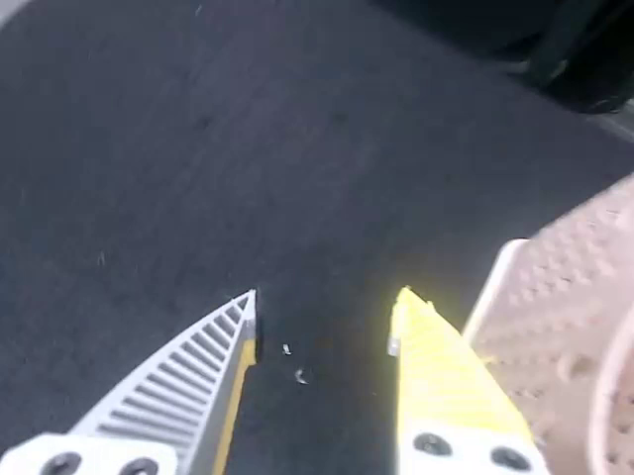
Question: Which is nearer to the camera, would you say: the surface at (x=105, y=308) or the surface at (x=268, y=52)?
Answer: surface at (x=105, y=308)

Question: The surface at (x=316, y=76) is further than the surface at (x=317, y=444) by how much? Answer in centimeters.
Answer: 6.5

Question: Check whether the distance from the camera to the surface at (x=276, y=230) exceeds 50 centimetres. (Y/N)
Answer: N

Question: Straight-line distance, the surface at (x=191, y=16) to the surface at (x=276, y=230)? Answer in centimeters.
Answer: 17.9

